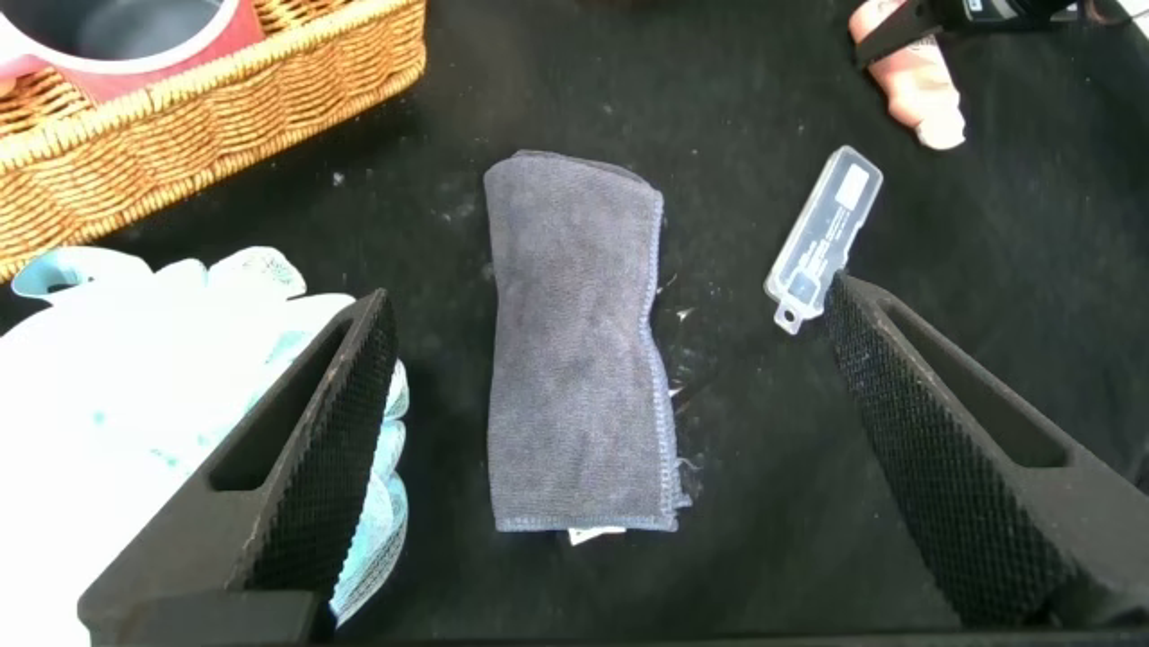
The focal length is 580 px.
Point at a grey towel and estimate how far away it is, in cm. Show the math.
Location: (580, 441)
Edge pixels: (584, 161), (589, 526)
Span in the image = sqrt((589 - 584)^2 + (526 - 161)^2) = 365 px
Actual span ≈ 17.2 cm
Depth = focal length * actual span / span in the image = 580 * 17.2 / 365 = 27.3 cm
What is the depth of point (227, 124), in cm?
24.8
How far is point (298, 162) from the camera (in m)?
0.287
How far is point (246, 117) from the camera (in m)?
0.253
